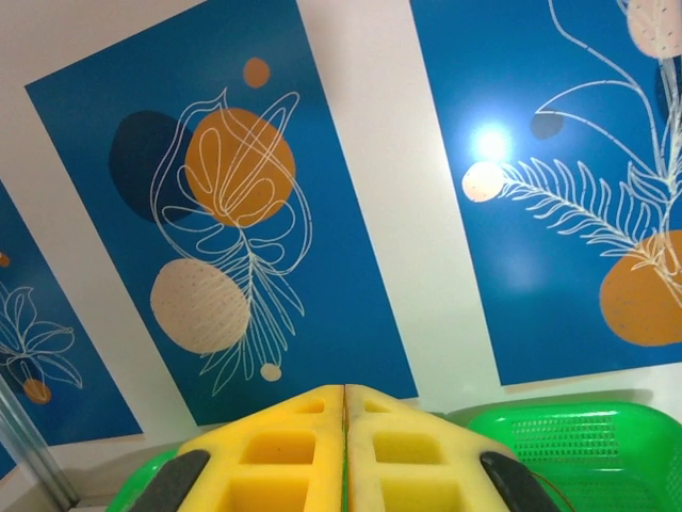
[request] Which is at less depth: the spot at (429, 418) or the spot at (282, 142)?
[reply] the spot at (429, 418)
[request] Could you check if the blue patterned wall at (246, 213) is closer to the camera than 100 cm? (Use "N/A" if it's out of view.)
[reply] yes
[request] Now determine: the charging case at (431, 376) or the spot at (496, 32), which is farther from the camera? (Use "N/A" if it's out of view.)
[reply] N/A
